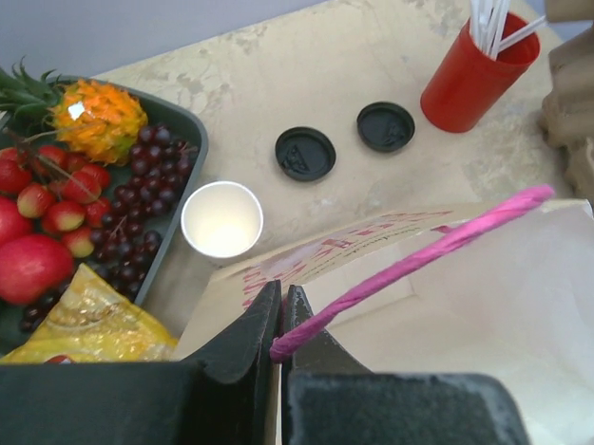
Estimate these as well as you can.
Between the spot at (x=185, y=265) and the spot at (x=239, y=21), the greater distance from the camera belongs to the spot at (x=239, y=21).
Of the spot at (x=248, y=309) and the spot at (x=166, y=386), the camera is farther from the spot at (x=248, y=309).
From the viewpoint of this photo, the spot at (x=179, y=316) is 46.9 cm away.
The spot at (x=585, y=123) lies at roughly 31.8 cm from the camera.
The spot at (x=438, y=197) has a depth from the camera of 57.2 cm.
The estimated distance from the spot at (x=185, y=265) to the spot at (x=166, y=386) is 48.3 cm.
